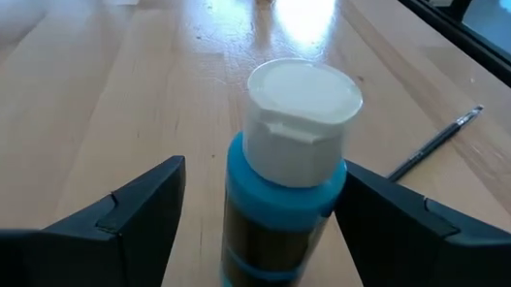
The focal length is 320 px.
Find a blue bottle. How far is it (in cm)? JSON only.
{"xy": [285, 169], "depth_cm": 7.4}
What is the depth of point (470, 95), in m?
0.25
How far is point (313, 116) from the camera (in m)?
0.07
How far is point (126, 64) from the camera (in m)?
0.27
